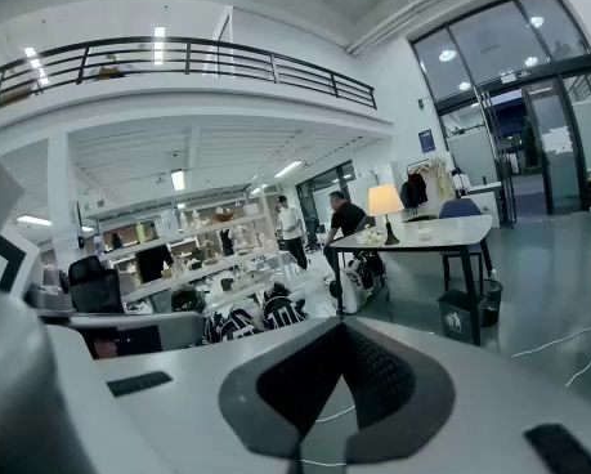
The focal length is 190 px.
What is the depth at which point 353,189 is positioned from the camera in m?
4.597

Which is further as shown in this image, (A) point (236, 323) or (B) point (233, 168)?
(B) point (233, 168)

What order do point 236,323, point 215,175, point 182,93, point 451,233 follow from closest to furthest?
1. point 451,233
2. point 236,323
3. point 182,93
4. point 215,175

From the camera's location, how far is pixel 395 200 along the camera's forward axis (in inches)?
39.08

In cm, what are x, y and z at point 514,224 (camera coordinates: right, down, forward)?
(352.7, -14.2, 194.8)

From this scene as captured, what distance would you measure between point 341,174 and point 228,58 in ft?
13.034

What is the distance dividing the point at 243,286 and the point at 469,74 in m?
5.362

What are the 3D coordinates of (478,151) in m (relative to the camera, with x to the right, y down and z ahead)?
(3.354, -1.619, 2.437)

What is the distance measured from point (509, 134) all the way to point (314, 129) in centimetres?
364.8

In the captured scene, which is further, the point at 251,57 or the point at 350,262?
the point at 251,57

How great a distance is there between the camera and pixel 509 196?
196.1cm

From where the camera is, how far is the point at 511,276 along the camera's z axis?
1101 mm

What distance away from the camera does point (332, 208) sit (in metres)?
2.566

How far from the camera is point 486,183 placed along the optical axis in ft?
8.080

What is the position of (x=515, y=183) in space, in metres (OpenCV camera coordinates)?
(3.825, -0.920, 2.003)

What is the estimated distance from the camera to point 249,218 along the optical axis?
7.511 feet

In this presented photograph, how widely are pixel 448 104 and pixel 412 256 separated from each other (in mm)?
3223

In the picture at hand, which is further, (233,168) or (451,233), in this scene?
(233,168)

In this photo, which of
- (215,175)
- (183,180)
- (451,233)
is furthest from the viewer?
(215,175)

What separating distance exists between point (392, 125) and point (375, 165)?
1.034 metres

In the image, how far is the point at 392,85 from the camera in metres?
3.318

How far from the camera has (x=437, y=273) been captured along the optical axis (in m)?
1.822

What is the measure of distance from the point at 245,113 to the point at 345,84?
2.449 meters
